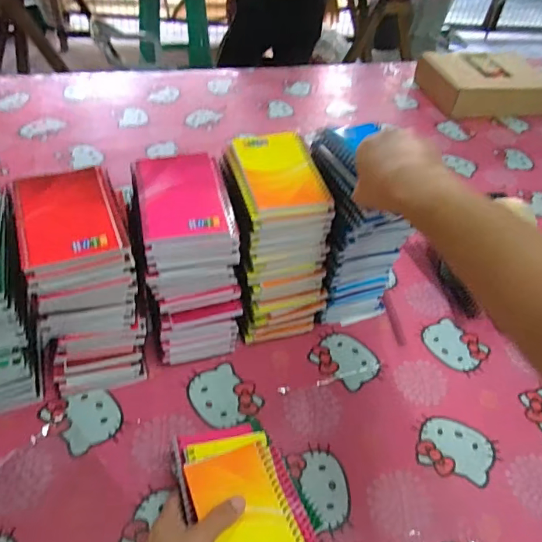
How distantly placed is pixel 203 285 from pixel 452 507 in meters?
0.350

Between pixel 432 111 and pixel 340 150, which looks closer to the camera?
pixel 340 150

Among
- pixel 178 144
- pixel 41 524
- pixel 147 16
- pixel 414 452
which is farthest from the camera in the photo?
pixel 147 16

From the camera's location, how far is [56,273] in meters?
0.395

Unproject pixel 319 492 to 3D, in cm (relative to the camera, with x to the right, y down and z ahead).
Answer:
(5.0, 23.1, 47.4)

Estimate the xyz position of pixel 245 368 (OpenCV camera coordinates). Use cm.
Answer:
(-3.2, 12.1, 56.5)

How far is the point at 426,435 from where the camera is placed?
0.529m

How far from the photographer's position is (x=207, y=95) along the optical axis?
105.5 centimetres

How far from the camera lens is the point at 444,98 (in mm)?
1072

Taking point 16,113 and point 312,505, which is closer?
point 312,505

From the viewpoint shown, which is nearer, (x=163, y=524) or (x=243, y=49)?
(x=163, y=524)

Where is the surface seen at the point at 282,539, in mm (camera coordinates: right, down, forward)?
(10, 234, 395)

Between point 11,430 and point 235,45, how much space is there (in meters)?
1.834

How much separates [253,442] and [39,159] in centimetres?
66.6

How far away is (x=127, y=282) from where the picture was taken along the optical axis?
433 mm

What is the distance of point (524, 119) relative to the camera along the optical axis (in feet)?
3.636

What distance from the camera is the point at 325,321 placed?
24.19 inches

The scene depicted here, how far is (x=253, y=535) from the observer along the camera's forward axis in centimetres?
39.2

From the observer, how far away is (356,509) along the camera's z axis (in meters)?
0.467

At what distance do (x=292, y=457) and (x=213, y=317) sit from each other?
17.8cm

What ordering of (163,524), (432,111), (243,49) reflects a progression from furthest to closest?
(243,49)
(432,111)
(163,524)

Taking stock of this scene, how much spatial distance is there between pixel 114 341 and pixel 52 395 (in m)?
0.102

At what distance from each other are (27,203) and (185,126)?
0.575m
